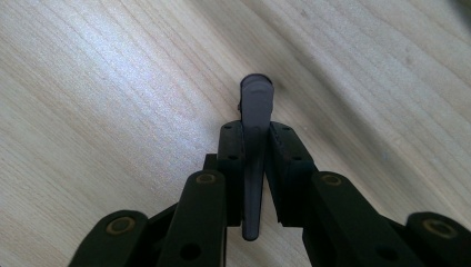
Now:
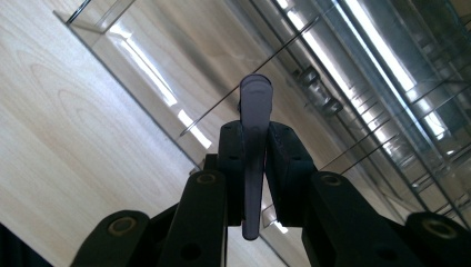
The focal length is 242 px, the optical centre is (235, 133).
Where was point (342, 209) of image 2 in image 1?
on the gripper
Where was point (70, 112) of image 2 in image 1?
out of view
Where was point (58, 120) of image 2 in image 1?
out of view
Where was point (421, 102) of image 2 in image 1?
out of view
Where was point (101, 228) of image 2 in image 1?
on the gripper
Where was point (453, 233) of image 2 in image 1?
on the gripper
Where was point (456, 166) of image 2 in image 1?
out of view
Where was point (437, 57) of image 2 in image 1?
out of view
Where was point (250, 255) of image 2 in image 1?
hidden
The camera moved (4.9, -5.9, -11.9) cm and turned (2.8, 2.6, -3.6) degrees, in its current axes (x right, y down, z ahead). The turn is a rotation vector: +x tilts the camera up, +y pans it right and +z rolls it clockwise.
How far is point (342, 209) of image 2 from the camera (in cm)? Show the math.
Same point in image 1: it moves with the camera, so can't triangulate
Depth by eye: about 5.9 cm
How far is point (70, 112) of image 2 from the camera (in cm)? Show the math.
Same point in image 1: out of view, so can't triangulate
Depth by eye: about 21.1 cm
